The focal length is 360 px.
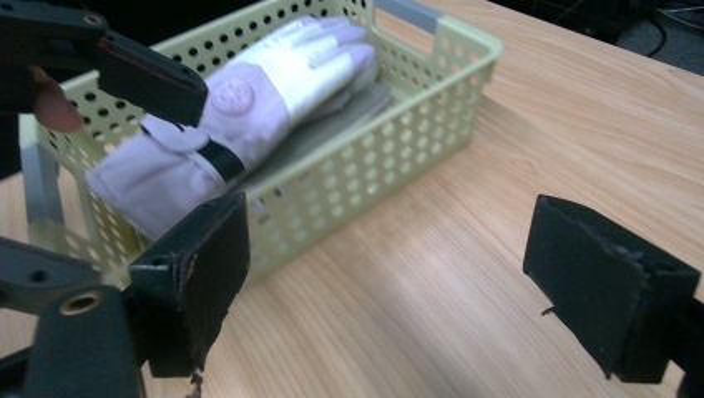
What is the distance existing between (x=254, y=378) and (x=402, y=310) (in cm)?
9.4

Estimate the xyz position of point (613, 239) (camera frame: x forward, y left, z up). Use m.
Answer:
(0.070, -0.051, -0.008)

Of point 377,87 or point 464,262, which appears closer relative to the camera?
point 464,262

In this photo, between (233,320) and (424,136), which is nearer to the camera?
(233,320)

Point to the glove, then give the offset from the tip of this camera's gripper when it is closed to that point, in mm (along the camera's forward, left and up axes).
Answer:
(274,92), offset (147, 64, 83)

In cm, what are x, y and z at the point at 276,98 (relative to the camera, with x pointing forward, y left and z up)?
(25.6, 5.3, 7.1)

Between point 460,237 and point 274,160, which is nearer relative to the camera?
point 460,237

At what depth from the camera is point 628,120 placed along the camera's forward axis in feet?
0.960

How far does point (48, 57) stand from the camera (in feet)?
0.423

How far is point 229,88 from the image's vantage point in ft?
0.856

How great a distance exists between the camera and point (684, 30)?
1.322m

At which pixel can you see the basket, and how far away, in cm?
[399,141], 23.4 cm

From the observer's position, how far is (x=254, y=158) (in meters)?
0.242

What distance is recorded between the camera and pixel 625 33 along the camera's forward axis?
1325 mm

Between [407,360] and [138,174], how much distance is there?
0.651 feet

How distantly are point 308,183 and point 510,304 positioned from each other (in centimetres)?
13.9

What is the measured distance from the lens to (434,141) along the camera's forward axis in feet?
0.857

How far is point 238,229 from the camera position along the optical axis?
85 mm
